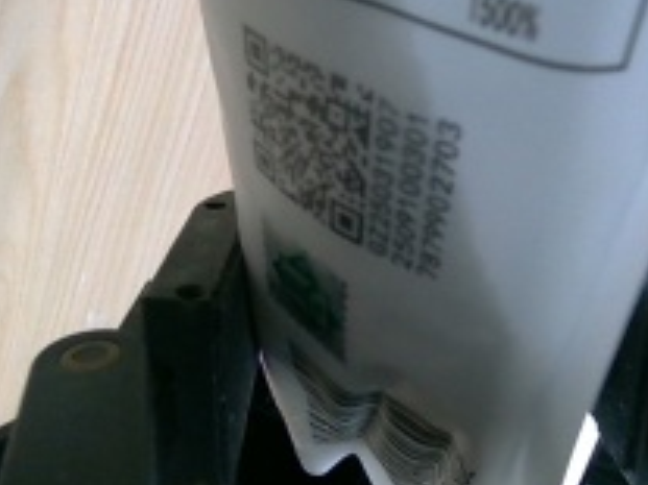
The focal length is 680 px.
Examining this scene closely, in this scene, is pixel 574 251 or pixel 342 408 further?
pixel 342 408

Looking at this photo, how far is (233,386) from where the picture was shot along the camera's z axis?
3.31 inches

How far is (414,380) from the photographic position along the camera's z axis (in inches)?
3.12

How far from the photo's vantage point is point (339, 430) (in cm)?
9.0

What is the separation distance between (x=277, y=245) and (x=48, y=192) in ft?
0.640

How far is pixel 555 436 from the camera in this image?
7.5 cm

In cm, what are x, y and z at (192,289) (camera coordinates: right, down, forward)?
(-1.5, 0.5, 8.0)

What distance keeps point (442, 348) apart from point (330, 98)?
0.098ft

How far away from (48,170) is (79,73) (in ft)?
0.119

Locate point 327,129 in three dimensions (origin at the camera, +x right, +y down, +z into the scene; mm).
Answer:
(0, -11, 64)

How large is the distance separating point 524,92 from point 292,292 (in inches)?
1.58

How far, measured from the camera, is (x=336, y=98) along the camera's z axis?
0.061 m

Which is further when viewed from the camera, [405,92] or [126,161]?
[126,161]

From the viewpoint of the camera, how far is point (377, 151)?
0.204 ft

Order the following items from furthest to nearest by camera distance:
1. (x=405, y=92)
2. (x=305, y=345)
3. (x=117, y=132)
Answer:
(x=117, y=132) → (x=305, y=345) → (x=405, y=92)

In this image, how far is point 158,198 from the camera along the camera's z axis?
0.332m

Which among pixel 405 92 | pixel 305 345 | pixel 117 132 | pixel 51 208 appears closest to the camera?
pixel 405 92

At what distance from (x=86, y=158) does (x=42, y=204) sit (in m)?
0.025

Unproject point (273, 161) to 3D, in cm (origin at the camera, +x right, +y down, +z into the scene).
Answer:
(-0.5, -0.9, 7.2)

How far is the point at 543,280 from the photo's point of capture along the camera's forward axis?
0.063m

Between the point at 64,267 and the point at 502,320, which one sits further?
the point at 64,267

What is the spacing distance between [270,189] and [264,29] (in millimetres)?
19

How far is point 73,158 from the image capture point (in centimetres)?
25.5
